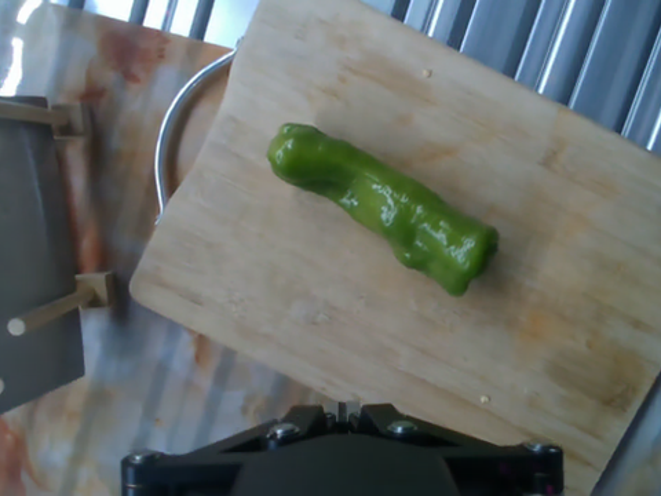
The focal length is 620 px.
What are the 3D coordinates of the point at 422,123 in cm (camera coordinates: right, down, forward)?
(5.7, -7.8, 38.6)

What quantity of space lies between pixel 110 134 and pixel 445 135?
218 mm

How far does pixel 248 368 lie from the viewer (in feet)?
1.416

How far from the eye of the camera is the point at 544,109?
38.2cm

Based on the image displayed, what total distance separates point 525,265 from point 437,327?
0.069 meters

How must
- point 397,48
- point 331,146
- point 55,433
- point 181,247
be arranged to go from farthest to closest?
point 55,433 > point 181,247 > point 397,48 > point 331,146

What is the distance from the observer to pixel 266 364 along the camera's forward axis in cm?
41.5

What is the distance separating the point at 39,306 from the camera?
38.9cm

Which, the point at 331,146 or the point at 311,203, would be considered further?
the point at 311,203

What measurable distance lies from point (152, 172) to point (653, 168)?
1.056 feet

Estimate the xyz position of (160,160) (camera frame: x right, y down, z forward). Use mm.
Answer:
(-110, -57, 409)

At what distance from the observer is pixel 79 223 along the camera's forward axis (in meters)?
0.424

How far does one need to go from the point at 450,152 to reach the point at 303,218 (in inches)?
4.03

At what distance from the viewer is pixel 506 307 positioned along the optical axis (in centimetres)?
39.9

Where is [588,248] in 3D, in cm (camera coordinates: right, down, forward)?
(16.4, 0.0, 39.1)

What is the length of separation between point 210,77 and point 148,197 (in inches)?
3.50

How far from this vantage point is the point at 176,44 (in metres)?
0.405

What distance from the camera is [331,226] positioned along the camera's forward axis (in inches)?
15.70

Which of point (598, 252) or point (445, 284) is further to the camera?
point (598, 252)

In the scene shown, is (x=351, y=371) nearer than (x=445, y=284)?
No

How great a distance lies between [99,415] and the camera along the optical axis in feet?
1.452

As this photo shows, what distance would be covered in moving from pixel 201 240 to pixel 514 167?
20.5cm

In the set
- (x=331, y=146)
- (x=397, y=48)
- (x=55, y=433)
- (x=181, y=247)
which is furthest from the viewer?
(x=55, y=433)
